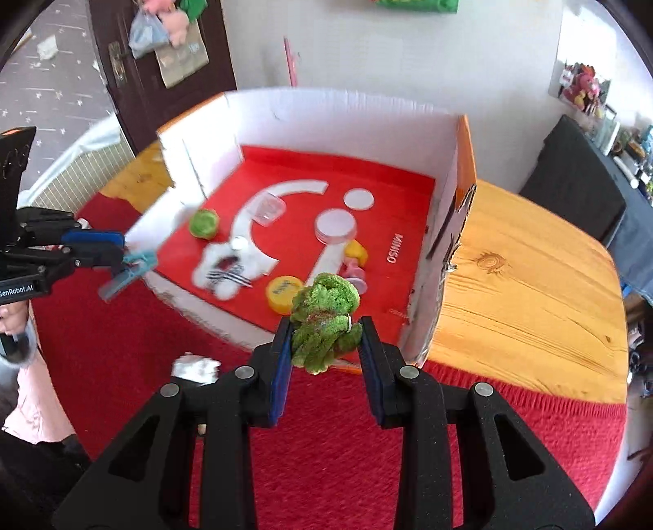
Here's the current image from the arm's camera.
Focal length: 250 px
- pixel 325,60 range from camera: 38.6 inches
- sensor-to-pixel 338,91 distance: 8.5 inches
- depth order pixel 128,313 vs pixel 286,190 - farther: pixel 286,190
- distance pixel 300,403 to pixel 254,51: 65.9 inches
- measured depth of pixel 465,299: 7.8 inches
